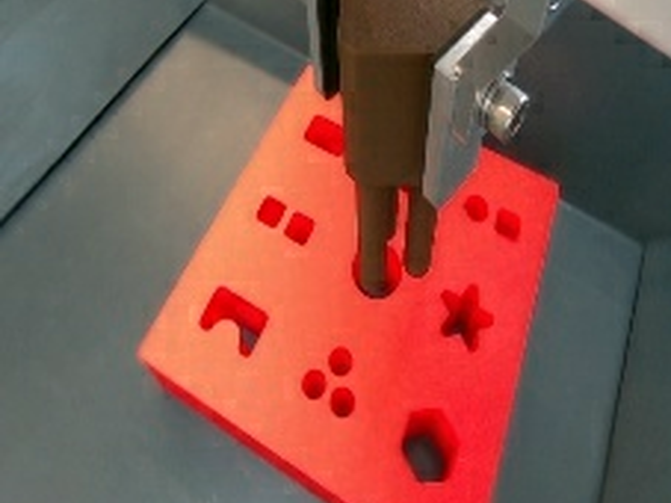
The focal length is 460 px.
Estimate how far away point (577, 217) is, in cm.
41.7
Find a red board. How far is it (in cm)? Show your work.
Position in the image: (267, 332)
Endpoints: (218, 219), (514, 392)
Size in pixels = √((514 − 218)² + (392 − 219)²) = 343 px
True size ≈ 22.7 cm
Depth = focal length × true size / size in pixels = 460 × 22.7 / 343 = 30.4 cm
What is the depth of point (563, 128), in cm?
39.5
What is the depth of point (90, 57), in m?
0.439
